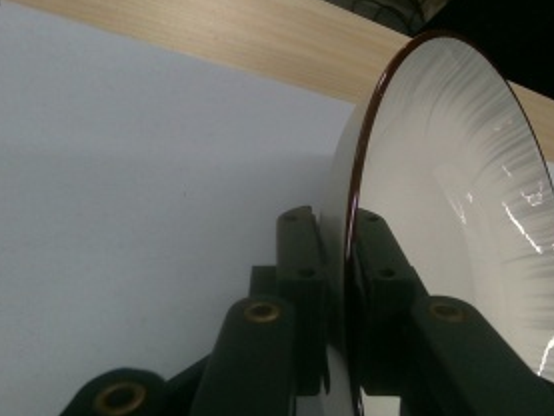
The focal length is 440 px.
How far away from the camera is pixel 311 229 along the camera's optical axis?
0.098m

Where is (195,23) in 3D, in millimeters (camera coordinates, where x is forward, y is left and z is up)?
(218, 41, 92)

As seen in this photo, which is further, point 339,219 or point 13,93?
point 13,93

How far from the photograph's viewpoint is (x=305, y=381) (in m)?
0.077

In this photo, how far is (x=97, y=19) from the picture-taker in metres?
0.190

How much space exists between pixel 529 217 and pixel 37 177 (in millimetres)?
204

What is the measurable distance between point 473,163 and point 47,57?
175 mm

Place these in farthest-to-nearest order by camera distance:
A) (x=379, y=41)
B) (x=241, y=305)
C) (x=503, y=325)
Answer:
(x=379, y=41) → (x=503, y=325) → (x=241, y=305)

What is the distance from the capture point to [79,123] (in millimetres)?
142

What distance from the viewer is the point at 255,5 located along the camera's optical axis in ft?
0.810

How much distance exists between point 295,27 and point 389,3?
1.720 m

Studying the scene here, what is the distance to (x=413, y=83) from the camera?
6.46 inches

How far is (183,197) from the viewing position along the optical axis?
151 mm

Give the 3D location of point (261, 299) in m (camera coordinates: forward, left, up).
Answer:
(0.075, 0.003, -0.016)

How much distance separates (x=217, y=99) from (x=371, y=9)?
170.1 centimetres

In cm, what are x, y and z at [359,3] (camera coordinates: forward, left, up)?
(164.1, -31.0, 77.3)

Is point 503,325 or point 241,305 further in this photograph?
point 503,325

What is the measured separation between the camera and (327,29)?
0.893ft

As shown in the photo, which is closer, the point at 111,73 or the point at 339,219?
the point at 339,219

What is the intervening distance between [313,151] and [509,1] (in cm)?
123.6

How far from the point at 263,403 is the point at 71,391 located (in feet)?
0.271

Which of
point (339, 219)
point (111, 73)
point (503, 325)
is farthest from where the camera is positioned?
point (503, 325)

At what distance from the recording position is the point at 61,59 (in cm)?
14.8
